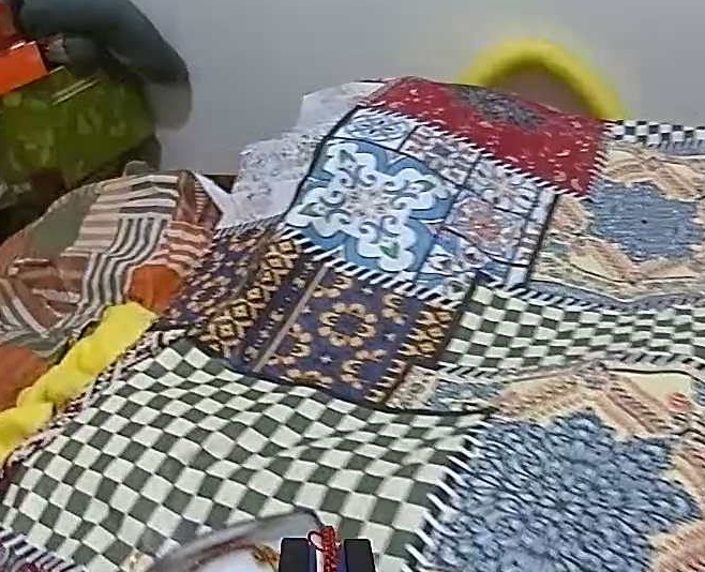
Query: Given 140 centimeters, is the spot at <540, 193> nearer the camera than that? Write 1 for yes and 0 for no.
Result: 1
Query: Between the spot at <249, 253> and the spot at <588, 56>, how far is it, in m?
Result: 0.978 meters
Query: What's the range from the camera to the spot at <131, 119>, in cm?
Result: 168.7 centimeters
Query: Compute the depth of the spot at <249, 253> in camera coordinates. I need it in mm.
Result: 569 millimeters
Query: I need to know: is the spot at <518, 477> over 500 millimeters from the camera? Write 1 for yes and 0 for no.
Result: 0
